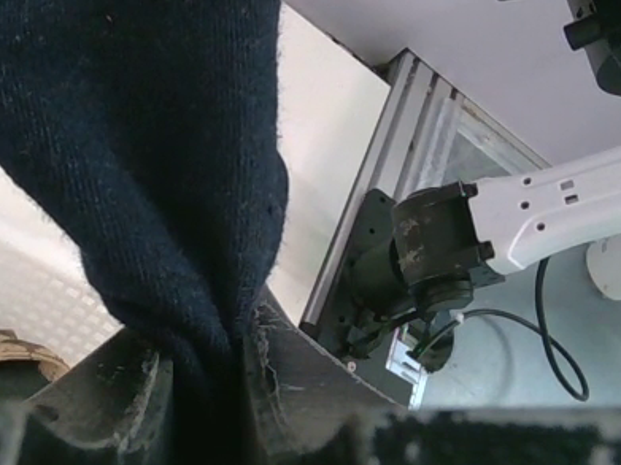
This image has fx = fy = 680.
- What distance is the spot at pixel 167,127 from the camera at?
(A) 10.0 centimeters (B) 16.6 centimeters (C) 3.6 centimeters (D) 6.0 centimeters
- (A)
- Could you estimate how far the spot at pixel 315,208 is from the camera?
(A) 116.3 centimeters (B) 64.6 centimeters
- (B)
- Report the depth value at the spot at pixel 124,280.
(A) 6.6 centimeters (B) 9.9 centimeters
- (B)
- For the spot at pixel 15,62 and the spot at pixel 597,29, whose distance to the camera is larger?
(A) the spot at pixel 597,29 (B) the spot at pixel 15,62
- (A)
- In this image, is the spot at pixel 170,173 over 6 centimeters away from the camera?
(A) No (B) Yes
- (B)
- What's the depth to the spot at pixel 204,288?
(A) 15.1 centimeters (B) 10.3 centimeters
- (B)
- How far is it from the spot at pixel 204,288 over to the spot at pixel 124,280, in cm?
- 1.2 centimeters.
